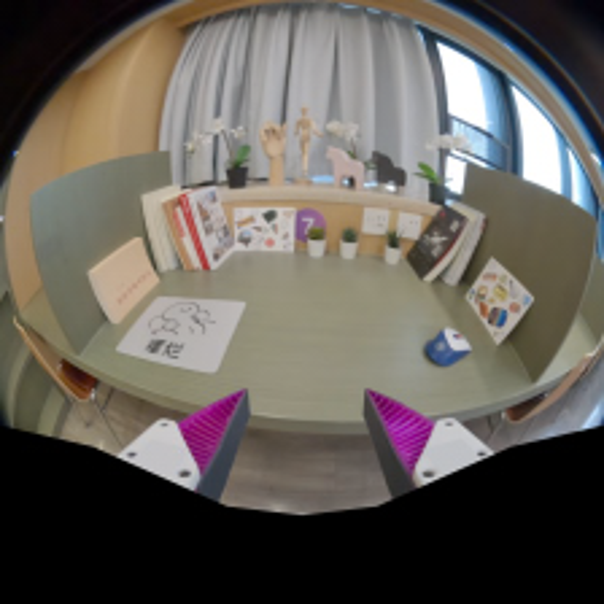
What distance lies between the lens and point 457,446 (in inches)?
2.68

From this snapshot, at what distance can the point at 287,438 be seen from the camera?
945 millimetres

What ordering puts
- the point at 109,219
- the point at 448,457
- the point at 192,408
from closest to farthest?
1. the point at 448,457
2. the point at 192,408
3. the point at 109,219

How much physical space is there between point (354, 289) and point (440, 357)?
0.281 m

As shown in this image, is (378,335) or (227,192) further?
(227,192)

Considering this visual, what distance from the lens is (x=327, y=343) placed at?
0.427m

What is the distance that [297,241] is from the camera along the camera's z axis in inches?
30.55

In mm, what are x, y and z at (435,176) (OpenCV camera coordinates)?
(470, -441, 648)

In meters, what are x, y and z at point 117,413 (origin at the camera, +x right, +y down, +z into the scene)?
(-1.037, 0.631, 0.875)

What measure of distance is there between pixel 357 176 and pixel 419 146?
0.516 meters

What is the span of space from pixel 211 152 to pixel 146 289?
655 millimetres

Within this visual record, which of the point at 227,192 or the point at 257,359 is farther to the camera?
the point at 227,192

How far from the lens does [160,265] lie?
64.8cm

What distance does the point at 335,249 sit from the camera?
2.573 feet

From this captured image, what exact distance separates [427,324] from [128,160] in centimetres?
88.2

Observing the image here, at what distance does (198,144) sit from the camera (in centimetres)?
61.9

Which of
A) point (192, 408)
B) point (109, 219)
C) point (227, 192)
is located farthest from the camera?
point (227, 192)

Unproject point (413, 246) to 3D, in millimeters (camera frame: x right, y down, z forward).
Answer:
(387, -190, 741)

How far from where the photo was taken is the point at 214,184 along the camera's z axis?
933mm

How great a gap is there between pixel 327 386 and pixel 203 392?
19.4 centimetres

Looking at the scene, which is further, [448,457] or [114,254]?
[114,254]

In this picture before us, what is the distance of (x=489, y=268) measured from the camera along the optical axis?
1.626ft

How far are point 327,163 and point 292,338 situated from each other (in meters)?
0.930
